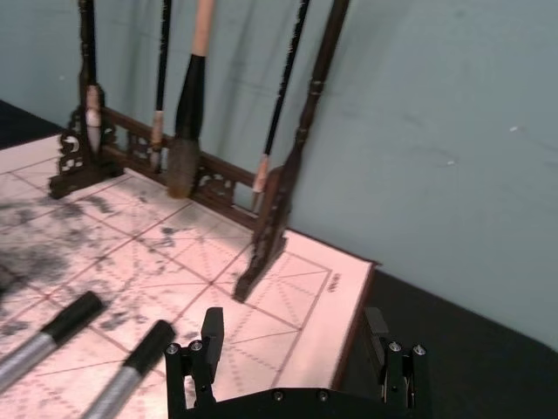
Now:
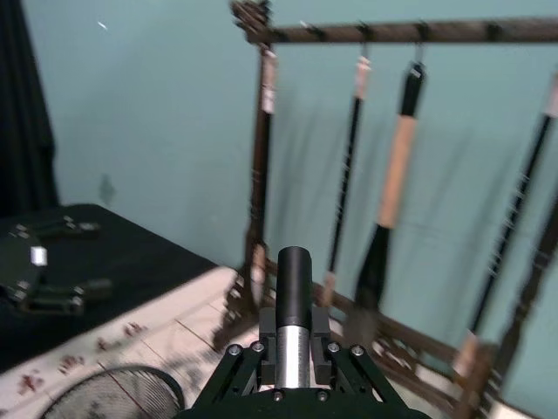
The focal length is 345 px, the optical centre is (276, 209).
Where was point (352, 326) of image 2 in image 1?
[173, 157]
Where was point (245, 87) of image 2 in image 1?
out of view
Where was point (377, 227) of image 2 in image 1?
[191, 55]
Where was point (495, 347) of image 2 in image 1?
[282, 167]
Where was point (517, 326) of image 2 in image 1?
[299, 149]
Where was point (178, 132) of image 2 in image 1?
out of view
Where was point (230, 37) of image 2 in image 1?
out of view
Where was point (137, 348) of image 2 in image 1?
out of view
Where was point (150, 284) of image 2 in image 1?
out of view
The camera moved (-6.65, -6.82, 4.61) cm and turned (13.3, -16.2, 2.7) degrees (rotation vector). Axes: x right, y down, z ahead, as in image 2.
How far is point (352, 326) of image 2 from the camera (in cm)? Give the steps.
Match in image 1: (173, 157)
Lens distortion: small
Without the rotation = (173, 157) rotated by (-13.3, 16.2, -2.7) degrees = (274, 241)
Disparity in y = 241 - 326 = -85 px
Pixels from centre = 241 - 209 = 32 px
Depth = (focal length × move down - pixels from centre × move ahead) / disparity = (345 × (-6.82) - 32 × 4.61) / (-85) = (-2352.9 - 147.52) / (-85) = -2500.42 / (-85) = 29.4 cm
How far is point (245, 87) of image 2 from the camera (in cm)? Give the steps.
Match in image 1: out of view, so can't triangulate
Depth by eye ≈ 46.4 cm
